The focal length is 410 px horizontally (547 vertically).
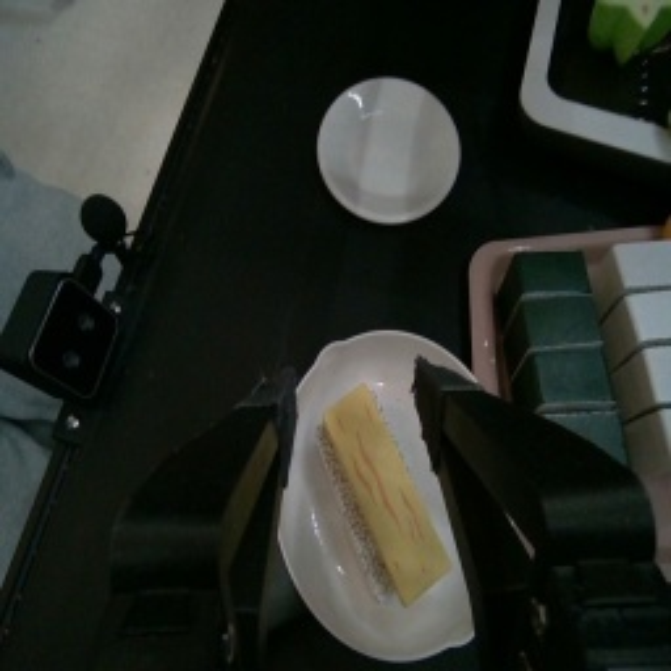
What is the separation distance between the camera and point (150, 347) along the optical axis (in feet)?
0.839

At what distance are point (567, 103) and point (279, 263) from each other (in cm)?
19.7

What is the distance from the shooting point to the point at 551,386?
0.195 m

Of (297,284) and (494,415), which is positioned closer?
(494,415)

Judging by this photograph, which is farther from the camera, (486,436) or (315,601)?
(315,601)

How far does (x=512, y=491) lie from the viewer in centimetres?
8.3

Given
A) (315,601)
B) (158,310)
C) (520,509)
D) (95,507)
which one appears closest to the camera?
(520,509)

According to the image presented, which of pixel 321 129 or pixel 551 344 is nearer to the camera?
pixel 551 344

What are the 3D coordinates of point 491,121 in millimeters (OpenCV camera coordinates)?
(112, -116, 299)

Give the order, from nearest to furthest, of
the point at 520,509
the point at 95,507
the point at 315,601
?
the point at 520,509 < the point at 315,601 < the point at 95,507

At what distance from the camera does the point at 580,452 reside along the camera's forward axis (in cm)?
8.4

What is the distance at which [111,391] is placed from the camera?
247 mm

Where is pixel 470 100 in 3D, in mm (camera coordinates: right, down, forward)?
(100, -131, 307)

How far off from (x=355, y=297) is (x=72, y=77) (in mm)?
1451

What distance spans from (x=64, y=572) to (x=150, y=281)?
0.442 ft

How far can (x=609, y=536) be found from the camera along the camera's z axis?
72 millimetres

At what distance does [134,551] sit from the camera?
0.070 metres

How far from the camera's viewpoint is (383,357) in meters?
0.228

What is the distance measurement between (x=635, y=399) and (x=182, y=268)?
0.881 ft

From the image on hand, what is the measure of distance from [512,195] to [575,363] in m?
0.115

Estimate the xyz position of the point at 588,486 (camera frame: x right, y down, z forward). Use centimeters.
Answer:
(4.6, 2.1, 7.4)

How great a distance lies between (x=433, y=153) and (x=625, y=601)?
0.254 metres

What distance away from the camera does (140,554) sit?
0.070 metres
